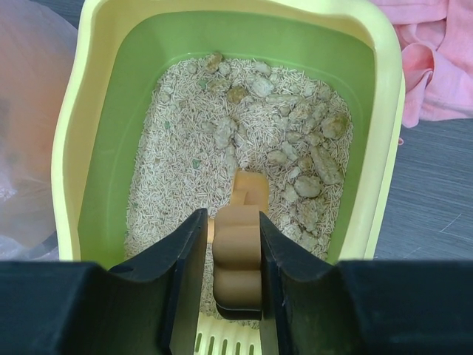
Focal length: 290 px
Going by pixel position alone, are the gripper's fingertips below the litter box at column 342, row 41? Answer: Yes.
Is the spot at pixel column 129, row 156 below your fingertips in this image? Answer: No.
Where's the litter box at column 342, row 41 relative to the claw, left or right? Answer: Right.
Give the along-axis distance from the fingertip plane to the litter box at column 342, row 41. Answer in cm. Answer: Approximately 16.2 centimeters.
